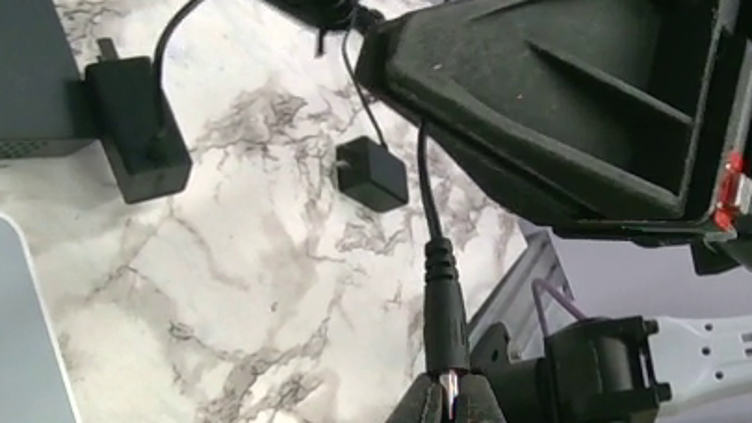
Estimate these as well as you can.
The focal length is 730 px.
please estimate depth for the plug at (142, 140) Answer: 11.7 inches
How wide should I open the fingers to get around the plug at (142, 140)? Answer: 1.1 inches
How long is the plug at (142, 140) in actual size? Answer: 2.8 inches
